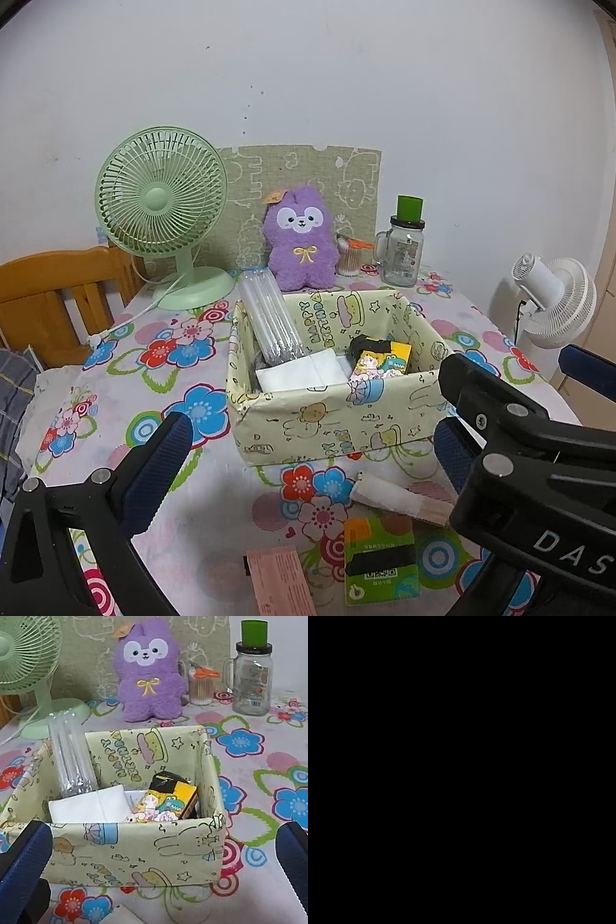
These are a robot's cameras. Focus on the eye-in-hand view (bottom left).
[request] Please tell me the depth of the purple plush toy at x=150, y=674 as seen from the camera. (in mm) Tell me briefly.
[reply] That's 536 millimeters.
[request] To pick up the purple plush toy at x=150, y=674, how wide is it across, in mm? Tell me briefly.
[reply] Maybe 124 millimeters.
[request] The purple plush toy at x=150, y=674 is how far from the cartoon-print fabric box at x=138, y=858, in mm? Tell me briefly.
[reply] I get 390 millimeters.
